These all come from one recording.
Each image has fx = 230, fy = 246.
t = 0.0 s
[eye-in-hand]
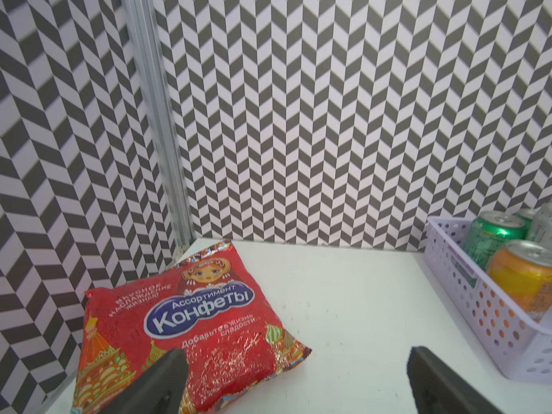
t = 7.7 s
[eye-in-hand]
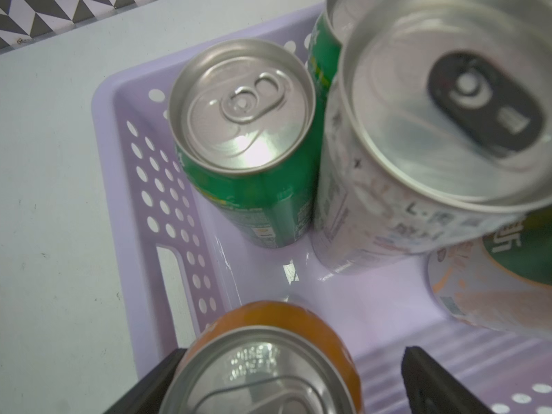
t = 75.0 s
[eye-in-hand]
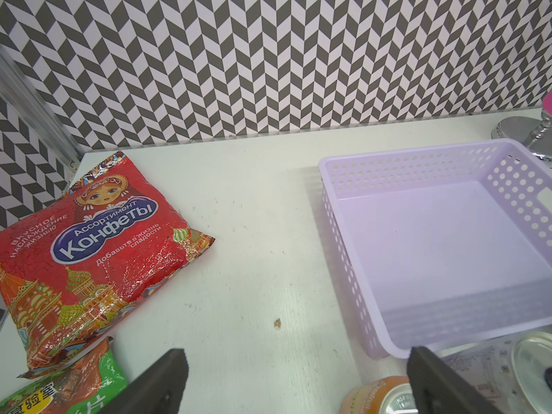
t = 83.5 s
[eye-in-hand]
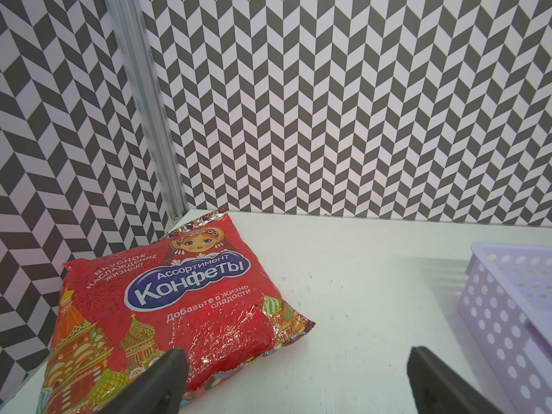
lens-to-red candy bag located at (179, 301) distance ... 234 mm.
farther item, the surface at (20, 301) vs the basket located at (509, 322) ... The surface at (20, 301).
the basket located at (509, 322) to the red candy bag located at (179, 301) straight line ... 299 mm.
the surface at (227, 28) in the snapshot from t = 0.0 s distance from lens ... 401 mm.
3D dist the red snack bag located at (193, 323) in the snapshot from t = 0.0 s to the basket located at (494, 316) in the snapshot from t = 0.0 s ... 365 mm.
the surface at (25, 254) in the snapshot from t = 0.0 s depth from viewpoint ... 245 mm.
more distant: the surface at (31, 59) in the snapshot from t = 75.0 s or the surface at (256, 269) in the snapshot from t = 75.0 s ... The surface at (31, 59) in the snapshot from t = 75.0 s.
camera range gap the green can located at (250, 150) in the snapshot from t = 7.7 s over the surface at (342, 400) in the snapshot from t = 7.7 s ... 21 mm.
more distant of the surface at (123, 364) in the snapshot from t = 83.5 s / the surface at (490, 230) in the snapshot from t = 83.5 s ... The surface at (490, 230) in the snapshot from t = 83.5 s.
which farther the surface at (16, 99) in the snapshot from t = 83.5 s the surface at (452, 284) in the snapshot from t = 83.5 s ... The surface at (452, 284) in the snapshot from t = 83.5 s.
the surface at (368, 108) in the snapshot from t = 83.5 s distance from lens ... 401 mm.
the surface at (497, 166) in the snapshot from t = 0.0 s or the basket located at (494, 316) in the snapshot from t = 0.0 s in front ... The basket located at (494, 316) in the snapshot from t = 0.0 s.
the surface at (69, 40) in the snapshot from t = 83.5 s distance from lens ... 295 mm.
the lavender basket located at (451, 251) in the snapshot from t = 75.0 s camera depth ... 338 mm.
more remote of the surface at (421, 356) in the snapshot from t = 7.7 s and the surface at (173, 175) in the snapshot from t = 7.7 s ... The surface at (173, 175) in the snapshot from t = 7.7 s.
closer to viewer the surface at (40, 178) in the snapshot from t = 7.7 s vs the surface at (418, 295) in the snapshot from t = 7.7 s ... The surface at (418, 295) in the snapshot from t = 7.7 s.
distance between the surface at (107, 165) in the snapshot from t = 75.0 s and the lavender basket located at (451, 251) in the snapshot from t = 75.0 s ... 597 mm.
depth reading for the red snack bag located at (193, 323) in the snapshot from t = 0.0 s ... 267 mm.
